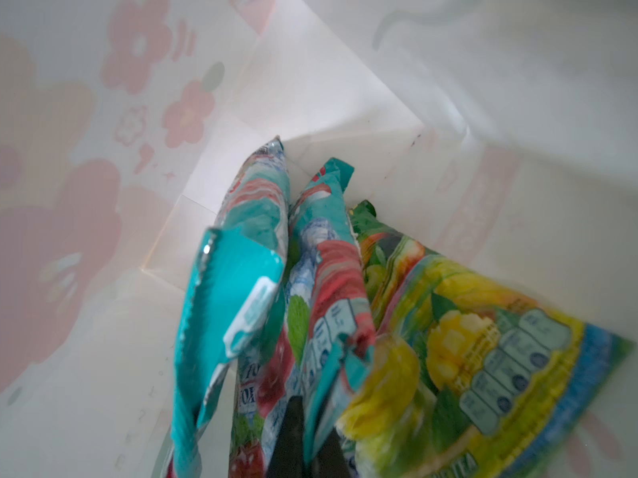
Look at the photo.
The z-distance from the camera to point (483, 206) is 161 mm.
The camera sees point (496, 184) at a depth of 157 mm.
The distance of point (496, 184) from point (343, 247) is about 110 mm.
